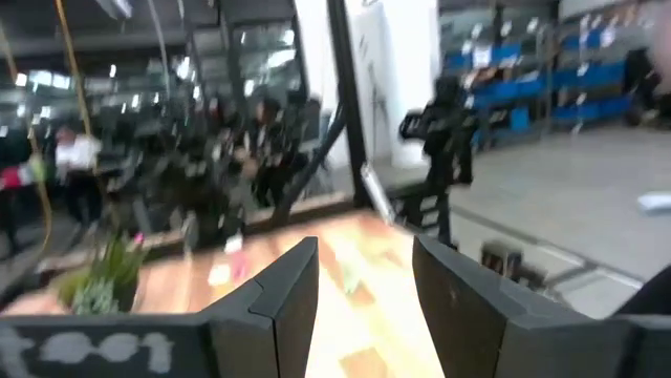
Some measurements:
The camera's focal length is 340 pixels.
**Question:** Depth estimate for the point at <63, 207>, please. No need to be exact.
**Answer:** 140 in

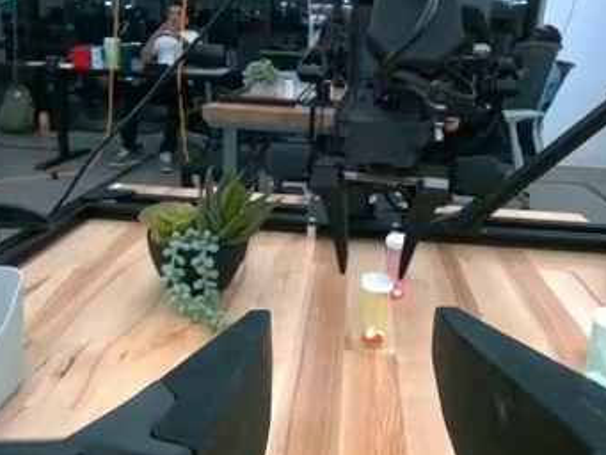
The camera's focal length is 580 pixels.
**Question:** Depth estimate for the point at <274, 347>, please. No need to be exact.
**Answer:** 19 in

